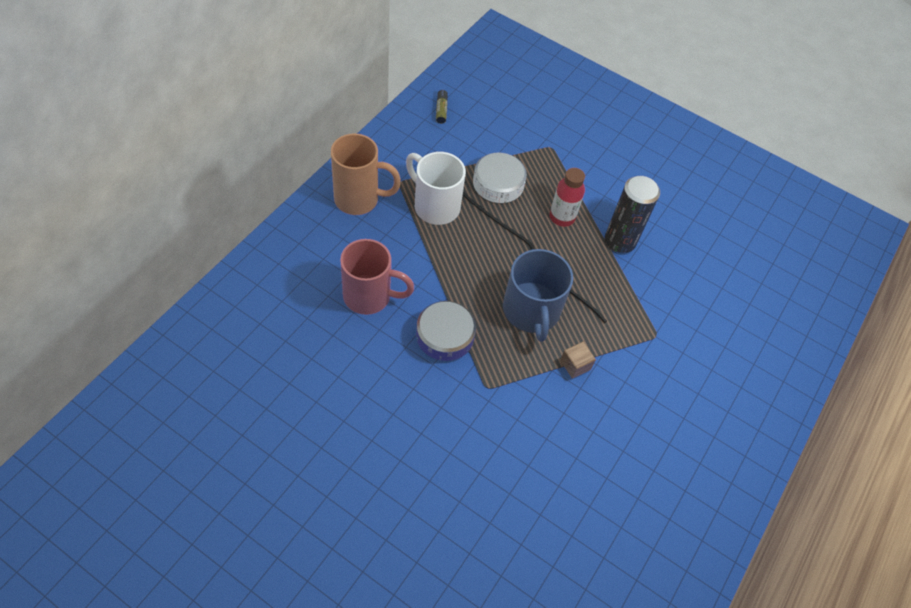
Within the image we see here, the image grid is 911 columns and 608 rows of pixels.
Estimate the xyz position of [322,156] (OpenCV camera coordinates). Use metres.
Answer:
(-0.307, -0.339, 1.863)

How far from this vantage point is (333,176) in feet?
4.091

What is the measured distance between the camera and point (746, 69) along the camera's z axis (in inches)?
107.83

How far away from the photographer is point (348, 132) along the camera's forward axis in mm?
1911

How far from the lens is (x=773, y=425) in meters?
1.158

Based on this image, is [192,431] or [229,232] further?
[229,232]

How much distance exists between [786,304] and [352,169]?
70.4cm

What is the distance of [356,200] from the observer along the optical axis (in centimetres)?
126.2

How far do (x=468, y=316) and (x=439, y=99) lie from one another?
0.455 m

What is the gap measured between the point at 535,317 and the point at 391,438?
0.268 m

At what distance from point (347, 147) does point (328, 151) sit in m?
0.646

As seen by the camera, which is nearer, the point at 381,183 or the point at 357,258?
the point at 357,258

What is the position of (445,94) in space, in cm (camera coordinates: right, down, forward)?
(-1.8, -36.9, 142.7)

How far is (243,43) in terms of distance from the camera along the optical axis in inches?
55.45

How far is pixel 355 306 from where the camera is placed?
3.887ft

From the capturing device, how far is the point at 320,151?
1845 millimetres

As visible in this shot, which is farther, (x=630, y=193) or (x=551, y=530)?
(x=630, y=193)
